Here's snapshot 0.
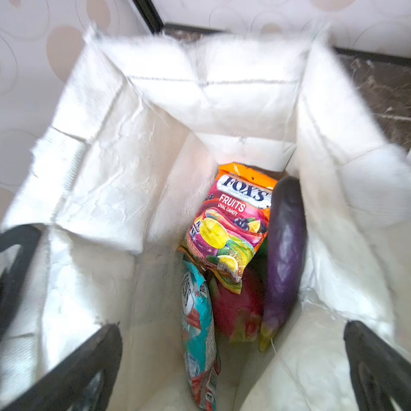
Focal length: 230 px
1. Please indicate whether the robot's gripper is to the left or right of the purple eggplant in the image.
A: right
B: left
B
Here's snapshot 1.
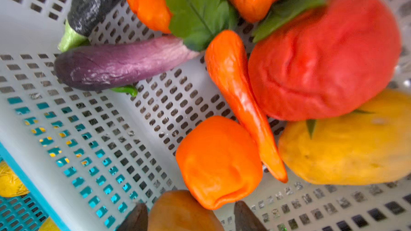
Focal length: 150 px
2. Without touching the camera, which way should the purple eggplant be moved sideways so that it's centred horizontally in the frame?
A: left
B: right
B
